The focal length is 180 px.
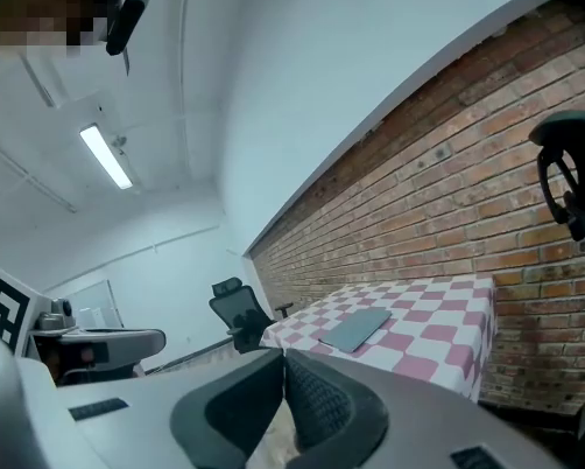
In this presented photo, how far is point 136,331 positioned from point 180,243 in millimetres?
3335

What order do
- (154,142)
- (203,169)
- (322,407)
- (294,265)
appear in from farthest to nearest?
(203,169)
(154,142)
(294,265)
(322,407)

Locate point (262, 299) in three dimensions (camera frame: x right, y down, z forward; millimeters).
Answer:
(-550, 1193, 3078)

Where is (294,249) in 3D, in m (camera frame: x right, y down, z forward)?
(0.017, 0.135, 1.636)

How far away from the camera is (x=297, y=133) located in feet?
3.088

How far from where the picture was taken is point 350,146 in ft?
2.549

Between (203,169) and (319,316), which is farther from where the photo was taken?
(203,169)

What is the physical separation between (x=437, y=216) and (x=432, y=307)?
34.7 cm

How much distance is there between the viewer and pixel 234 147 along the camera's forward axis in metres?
1.864

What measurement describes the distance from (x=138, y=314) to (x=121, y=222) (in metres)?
1.740

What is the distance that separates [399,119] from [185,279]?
3.387 meters

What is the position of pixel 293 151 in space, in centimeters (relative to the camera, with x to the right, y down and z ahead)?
(0.6, -49.9, 102.6)

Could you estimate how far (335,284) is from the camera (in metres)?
1.226

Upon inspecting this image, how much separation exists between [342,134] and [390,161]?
0.766 ft

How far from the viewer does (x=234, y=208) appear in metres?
2.588

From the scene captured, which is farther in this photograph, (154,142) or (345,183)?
(154,142)

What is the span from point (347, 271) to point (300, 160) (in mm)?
731

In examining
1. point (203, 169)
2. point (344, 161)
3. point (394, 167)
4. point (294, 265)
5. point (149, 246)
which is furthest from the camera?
point (203, 169)

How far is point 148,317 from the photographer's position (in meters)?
2.296

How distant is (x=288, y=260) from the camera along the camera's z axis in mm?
1810

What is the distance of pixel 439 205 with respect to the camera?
0.560 metres

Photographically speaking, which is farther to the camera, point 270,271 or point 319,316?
point 270,271

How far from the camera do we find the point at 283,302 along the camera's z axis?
2.281m
